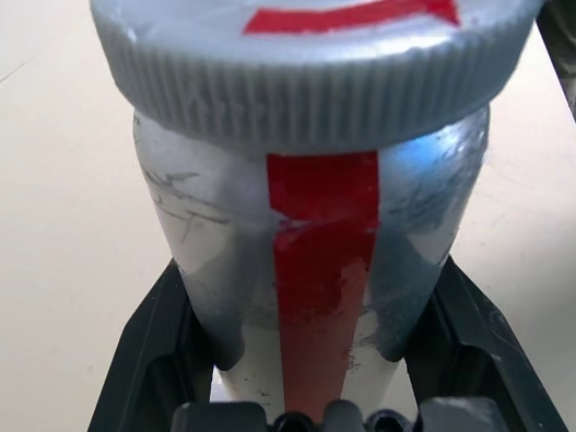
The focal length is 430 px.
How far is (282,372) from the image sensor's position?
0.08 m

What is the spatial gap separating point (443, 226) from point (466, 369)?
0.104 feet

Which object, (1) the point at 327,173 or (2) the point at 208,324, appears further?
(2) the point at 208,324

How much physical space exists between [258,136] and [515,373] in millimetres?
58

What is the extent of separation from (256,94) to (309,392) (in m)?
0.07

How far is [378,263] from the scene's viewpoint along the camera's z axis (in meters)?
0.06

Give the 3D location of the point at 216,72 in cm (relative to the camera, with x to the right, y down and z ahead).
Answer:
(-0.7, -1.5, 4.5)

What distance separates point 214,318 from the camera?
8.0cm

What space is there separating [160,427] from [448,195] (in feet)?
0.21

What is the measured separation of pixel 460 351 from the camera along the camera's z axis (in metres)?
0.08

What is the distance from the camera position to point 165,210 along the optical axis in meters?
0.07

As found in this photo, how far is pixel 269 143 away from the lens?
0.05m

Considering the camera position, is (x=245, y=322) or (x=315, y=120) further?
(x=245, y=322)

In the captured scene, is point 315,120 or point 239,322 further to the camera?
point 239,322

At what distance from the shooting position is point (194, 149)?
0.06 meters

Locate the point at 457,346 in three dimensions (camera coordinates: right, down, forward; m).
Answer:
(0.031, 0.024, 0.078)

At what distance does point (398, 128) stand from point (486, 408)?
0.04 meters

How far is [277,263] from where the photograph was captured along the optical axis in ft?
0.20

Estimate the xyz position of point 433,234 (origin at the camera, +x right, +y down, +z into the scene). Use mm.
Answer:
(21, 3, 64)

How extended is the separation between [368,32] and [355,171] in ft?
0.05

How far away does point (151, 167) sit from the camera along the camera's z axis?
0.06 meters
